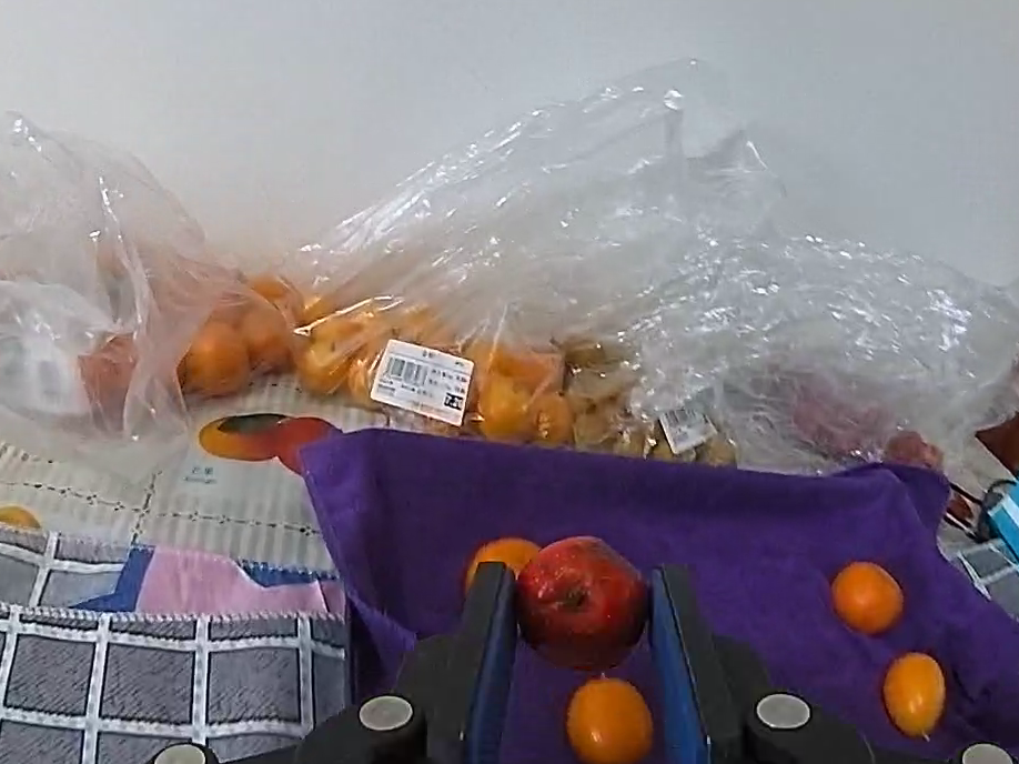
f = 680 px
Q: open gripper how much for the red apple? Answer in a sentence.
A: The width of the red apple is 2.3 centimetres.
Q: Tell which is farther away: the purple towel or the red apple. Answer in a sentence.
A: Between the red apple and the purple towel, the one that lies farther from the camera is the purple towel.
